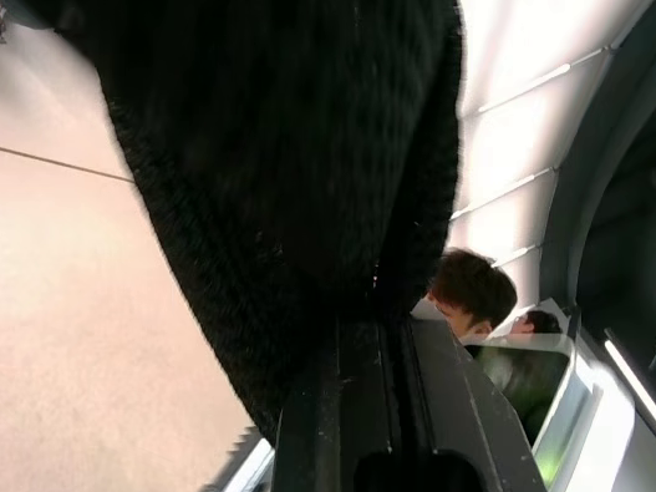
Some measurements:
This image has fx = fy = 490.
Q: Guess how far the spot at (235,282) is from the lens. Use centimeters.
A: 7.8
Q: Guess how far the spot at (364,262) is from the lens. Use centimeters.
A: 7.8
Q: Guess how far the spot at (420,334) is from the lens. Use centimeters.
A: 7.4
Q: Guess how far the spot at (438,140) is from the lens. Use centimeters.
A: 7.2
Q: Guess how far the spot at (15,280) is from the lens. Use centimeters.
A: 27.8
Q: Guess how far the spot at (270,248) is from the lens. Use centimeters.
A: 7.8
